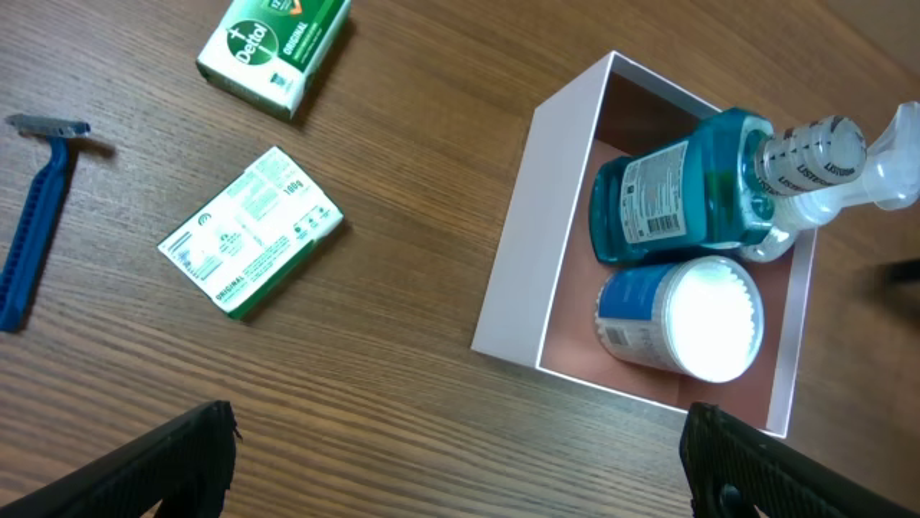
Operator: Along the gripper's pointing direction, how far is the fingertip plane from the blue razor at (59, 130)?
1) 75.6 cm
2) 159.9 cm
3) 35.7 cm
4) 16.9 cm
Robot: 4
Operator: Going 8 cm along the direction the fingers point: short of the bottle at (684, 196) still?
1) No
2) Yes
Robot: 2
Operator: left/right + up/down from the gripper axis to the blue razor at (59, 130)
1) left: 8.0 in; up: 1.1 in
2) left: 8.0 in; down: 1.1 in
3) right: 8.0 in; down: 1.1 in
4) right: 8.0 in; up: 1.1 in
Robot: 1
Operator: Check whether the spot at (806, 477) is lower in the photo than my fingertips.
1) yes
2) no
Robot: 1
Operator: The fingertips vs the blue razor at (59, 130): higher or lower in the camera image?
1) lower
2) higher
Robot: 1
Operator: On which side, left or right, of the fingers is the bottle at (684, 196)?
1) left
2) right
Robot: 2
